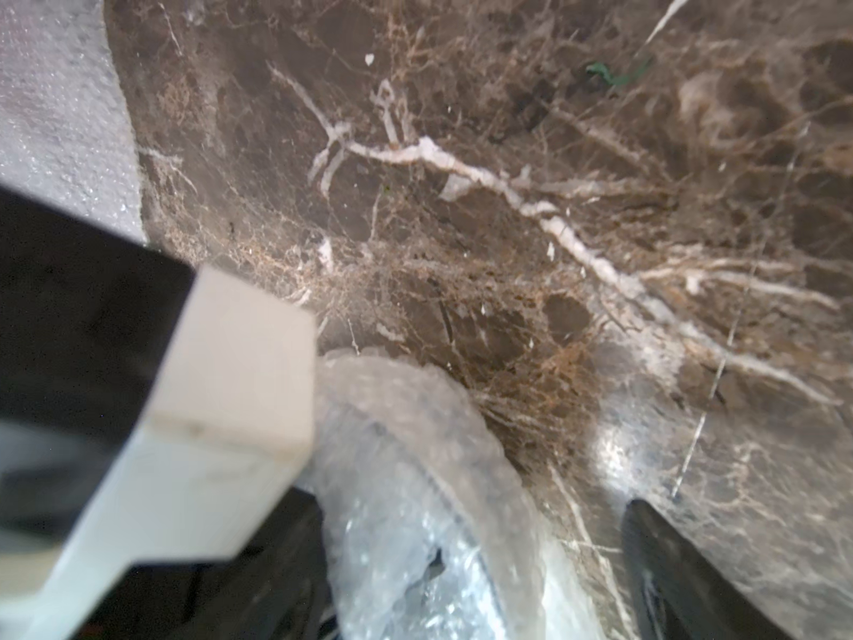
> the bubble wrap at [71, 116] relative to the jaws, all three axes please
Left: 27.7 cm, up: 9.4 cm, forward: 20.8 cm
